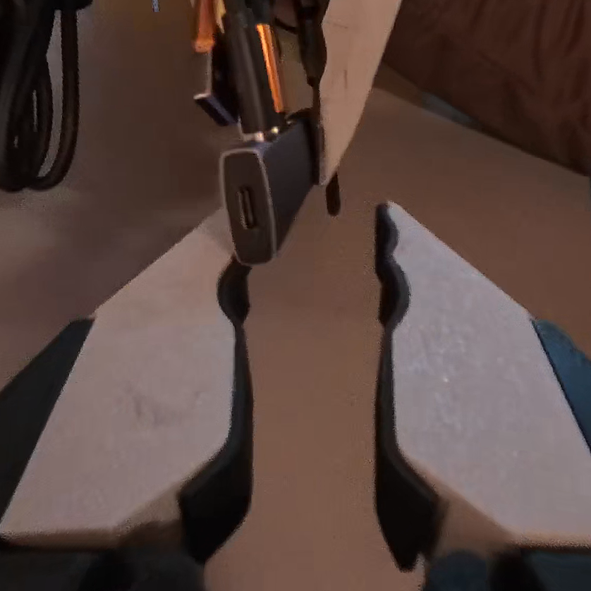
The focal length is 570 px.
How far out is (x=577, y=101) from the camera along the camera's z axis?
1.059 ft

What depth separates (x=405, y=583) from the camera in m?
0.217

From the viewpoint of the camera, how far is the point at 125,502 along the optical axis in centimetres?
6.9

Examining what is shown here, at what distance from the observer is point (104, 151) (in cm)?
27.5

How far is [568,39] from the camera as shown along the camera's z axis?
0.304m

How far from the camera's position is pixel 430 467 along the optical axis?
0.071m

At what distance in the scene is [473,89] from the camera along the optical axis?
0.329 meters

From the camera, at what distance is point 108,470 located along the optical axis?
0.238 ft
